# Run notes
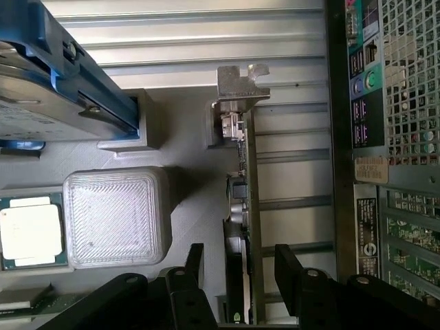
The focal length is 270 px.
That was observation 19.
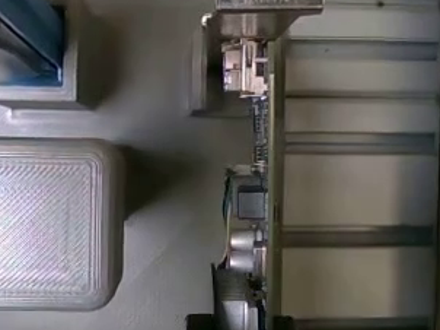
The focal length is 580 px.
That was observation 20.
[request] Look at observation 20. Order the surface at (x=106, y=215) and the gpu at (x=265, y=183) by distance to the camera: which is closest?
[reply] the surface at (x=106, y=215)
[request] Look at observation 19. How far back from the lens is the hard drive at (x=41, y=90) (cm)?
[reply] about 9.3 cm
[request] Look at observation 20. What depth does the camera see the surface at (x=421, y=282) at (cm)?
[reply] about 24.5 cm
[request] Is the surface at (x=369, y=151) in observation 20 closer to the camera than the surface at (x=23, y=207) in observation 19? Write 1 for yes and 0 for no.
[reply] 0
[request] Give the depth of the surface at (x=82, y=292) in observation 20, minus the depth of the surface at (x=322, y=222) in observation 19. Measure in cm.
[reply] -13.5 cm
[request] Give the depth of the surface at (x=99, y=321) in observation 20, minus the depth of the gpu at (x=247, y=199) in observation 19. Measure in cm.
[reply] 8.5 cm
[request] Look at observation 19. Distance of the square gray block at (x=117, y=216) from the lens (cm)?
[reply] about 7.4 cm
